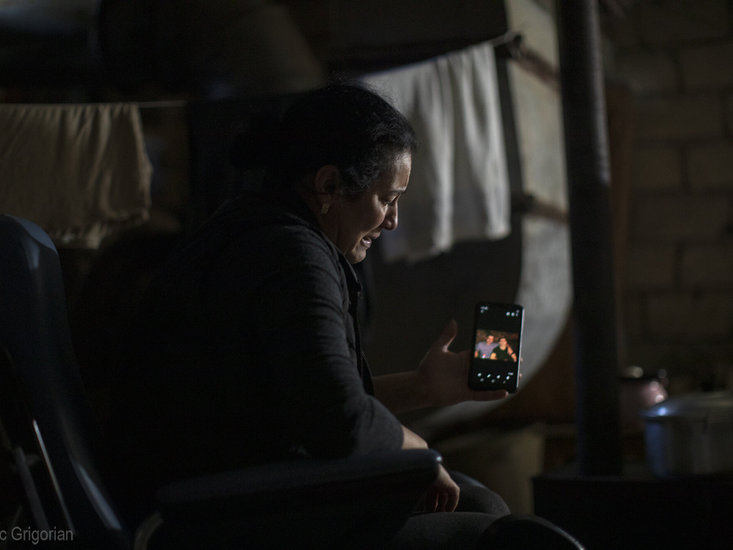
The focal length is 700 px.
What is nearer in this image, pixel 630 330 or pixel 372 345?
pixel 372 345

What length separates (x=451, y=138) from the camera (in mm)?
2116

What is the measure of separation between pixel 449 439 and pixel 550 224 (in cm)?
87

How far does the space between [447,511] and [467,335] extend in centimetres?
146

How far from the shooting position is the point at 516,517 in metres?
0.77

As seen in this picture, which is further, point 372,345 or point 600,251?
point 372,345

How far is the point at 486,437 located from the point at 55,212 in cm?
166

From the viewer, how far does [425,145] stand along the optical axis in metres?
2.09

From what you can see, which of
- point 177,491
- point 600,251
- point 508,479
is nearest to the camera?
point 177,491

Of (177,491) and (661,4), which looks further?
(661,4)

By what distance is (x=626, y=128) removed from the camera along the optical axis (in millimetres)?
3069

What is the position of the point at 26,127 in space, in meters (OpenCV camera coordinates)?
(-0.88, -0.38, 1.80)

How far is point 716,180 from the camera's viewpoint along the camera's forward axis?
321 cm

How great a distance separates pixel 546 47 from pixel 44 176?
178 cm

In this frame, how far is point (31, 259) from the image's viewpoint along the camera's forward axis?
832 millimetres

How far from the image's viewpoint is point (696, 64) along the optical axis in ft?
10.6

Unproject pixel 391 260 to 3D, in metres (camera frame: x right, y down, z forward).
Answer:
(0.08, -0.05, 2.23)

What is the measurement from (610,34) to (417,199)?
1.82 m

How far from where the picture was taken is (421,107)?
2.08 meters

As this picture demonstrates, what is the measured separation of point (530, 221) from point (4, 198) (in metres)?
1.56

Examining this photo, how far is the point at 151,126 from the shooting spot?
6.98ft

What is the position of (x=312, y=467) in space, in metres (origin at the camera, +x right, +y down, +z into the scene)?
(-0.05, 0.19, 0.69)

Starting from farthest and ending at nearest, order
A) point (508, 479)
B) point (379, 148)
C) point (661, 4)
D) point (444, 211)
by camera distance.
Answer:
point (661, 4) > point (508, 479) > point (444, 211) > point (379, 148)
